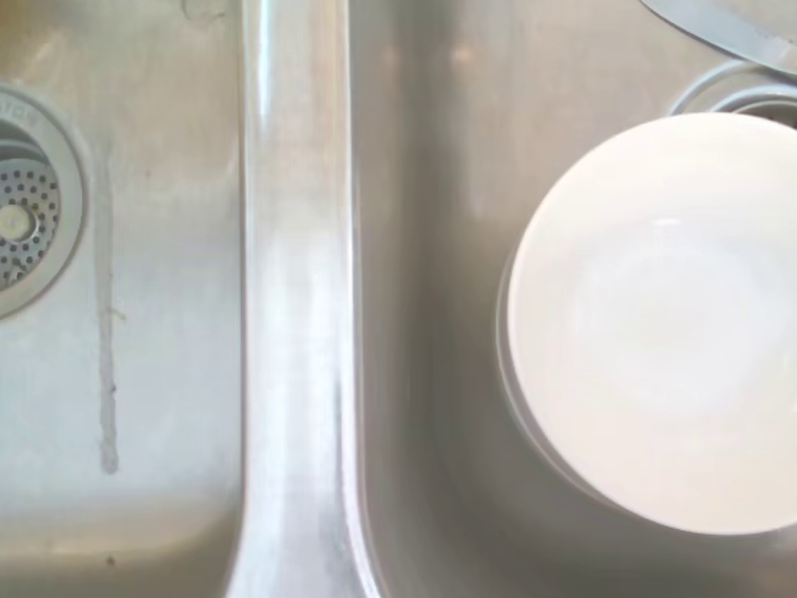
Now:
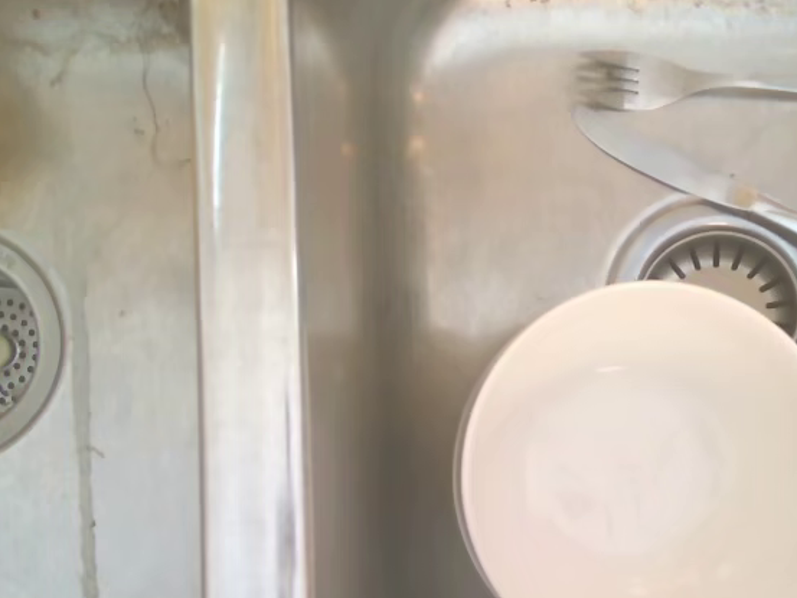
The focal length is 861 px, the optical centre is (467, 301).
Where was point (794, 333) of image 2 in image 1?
out of view
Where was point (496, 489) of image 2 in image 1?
[543, 329]
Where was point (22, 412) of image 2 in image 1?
[40, 275]
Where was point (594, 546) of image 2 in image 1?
[645, 397]
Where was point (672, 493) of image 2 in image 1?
[728, 346]
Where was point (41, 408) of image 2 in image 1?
[61, 269]
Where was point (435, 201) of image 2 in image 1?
[476, 63]
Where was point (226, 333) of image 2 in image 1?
[271, 86]
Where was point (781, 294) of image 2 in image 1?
out of view
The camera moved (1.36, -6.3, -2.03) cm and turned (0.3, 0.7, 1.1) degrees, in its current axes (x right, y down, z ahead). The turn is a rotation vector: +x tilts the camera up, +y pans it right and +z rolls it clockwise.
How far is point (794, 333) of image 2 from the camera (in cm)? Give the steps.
Same point in image 1: out of view, so can't triangulate
Depth ≈ 44.4 cm
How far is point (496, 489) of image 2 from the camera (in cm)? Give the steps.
Same point in image 1: (543, 329)
Lens distortion: small
Corrected for the turn = (543, 329) rotated by (-0.3, -0.7, -1.1) degrees = (533, 332)
Parallax in y = 332 - 489 = -157 px
Pixels from centre = 332 - 301 = 31 px
Depth = (focal length × move down - pixels from centre × move ahead) / parallax = (861 × (-6.3) - 31 × (-2.03)) / (-157) = (-5424.3 - (-62.93)) / (-157) = -5361.37 / (-157) = 34.1 cm
